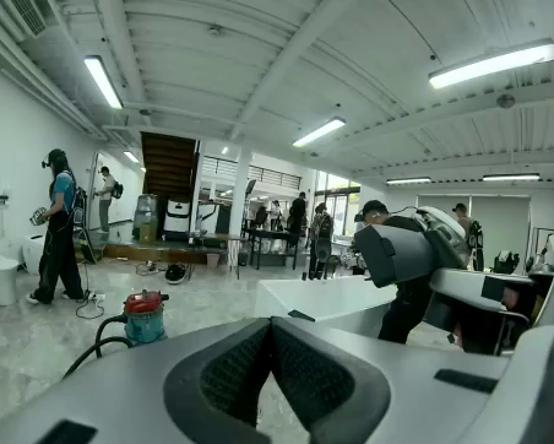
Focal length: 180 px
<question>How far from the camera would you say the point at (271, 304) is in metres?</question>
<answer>about 1.47 m</answer>
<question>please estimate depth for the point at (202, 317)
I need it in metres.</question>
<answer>about 1.82 m</answer>
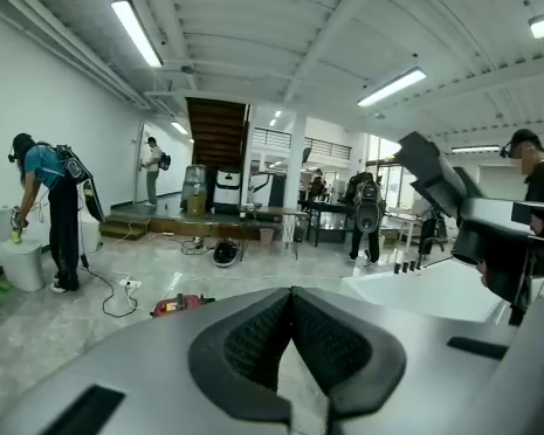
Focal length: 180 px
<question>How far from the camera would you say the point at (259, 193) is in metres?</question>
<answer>about 3.68 m</answer>
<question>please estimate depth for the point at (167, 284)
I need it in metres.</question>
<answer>about 1.71 m</answer>
